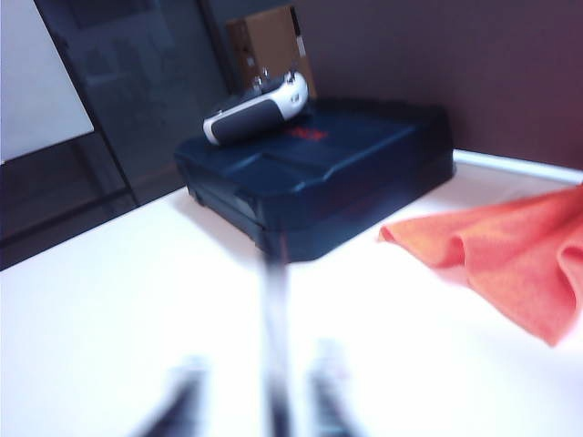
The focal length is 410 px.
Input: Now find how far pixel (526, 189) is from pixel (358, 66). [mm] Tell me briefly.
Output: 299 millimetres
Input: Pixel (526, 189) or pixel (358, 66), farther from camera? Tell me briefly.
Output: Pixel (358, 66) is further.
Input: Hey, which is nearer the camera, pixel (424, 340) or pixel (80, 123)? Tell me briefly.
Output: The nearer one is pixel (424, 340).
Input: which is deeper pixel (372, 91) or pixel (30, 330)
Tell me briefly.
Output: Pixel (372, 91).
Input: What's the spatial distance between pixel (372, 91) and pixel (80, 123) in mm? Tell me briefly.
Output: approx 1895 millimetres
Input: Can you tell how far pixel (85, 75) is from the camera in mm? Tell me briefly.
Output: Estimated at 2320 millimetres.
